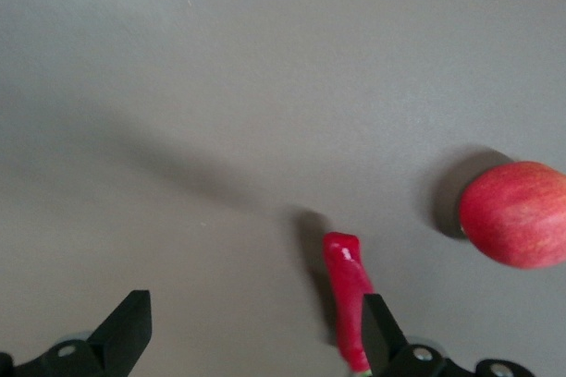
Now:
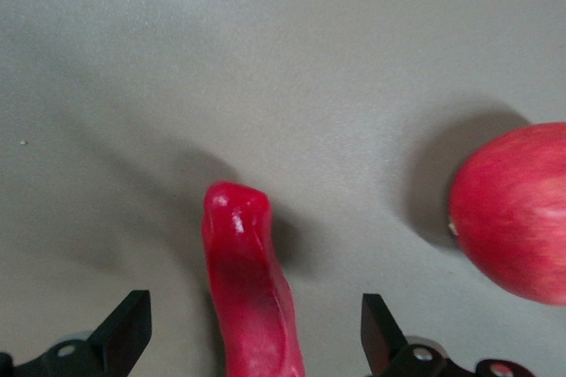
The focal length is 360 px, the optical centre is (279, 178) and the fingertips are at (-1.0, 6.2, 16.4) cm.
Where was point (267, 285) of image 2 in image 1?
[363, 285]
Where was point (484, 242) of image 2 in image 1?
[480, 240]
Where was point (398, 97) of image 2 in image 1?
[415, 154]
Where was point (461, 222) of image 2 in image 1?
[467, 229]
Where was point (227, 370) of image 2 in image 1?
[342, 334]
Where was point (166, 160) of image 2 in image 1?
[286, 219]
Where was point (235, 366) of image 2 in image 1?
[347, 332]
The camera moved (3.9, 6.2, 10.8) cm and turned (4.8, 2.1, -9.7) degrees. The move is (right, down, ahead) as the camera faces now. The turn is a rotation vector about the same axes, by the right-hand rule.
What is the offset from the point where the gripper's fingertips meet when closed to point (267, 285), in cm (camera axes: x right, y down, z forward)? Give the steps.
Same point in image 1: (363, 285)
Lens distortion: small
With the camera's turn undone = (363, 285) rotated by (-4.8, -2.1, 9.7) degrees = (329, 330)
Shift in x = 329 - 267 = 62 px
Pixels from centre = 329 - 279 = 50 px
Depth = (focal length · move right - pixels from centre · move ahead) / shift = (360 · 3.9 - 50 · 10.8) / 62 = (1404 - 540) / 62 = 864 / 62 = 13.9 cm
Right of the camera = (x - centre x) · depth / focal length = (267 - 279) · 13.9 / 360 = -0.5 cm
Down from the camera = (y - centre y) · depth / focal length = (285 - 178) · 13.9 / 360 = 4.1 cm
From the fingertips = (right, down, depth) - fingertips = (-0.5, 4.1, 13.9) - (-1.0, 6.2, 16.4) = (0.5, -2.1, -2.5) cm
Would closing now pinch that exact spot? no
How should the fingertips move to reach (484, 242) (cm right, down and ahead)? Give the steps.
Same point in image 1: (480, 240)
Lens distortion: small
With the camera's turn undone = (480, 240) rotated by (-4.8, -2.1, 9.7) degrees = (451, 302)
Shift in y = 302 - 242 = 60 px
Pixels from centre = 302 - 178 = 124 px
Depth = (focal length · move down - pixels from centre · move ahead) / shift = (360 · 6.2 - 124 · 10.8) / 60 = (2232 - 1339.2) / 60 = 892.8 / 60 = 14.9 cm
Right of the camera = (x - centre x) · depth / focal length = (484 - 279) · 14.9 / 360 = 8.5 cm
Down from the camera = (y - centre y) · depth / focal length = (242 - 178) · 14.9 / 360 = 2.6 cm
From the fingertips = (right, down, depth) - fingertips = (8.5, 2.6, 14.9) - (-1.0, 6.2, 16.4) = (9.5, -3.6, -1.5) cm
Would closing now pinch that exact spot? no
